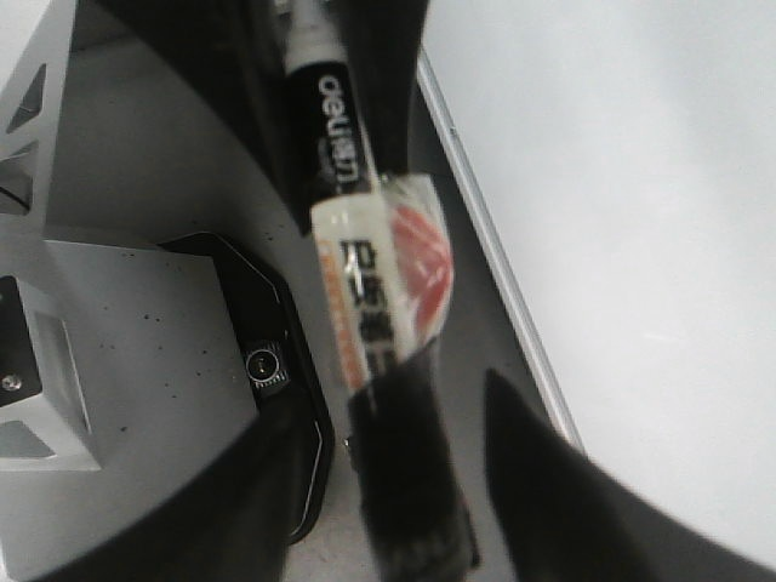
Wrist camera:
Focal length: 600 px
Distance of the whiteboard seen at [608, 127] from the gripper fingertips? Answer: 0.302 metres.
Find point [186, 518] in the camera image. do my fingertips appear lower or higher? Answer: Higher.
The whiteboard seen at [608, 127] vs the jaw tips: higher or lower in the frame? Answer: Higher.
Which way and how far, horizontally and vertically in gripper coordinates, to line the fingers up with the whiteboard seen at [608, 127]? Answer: 0.129 metres right, then 0.028 metres up.
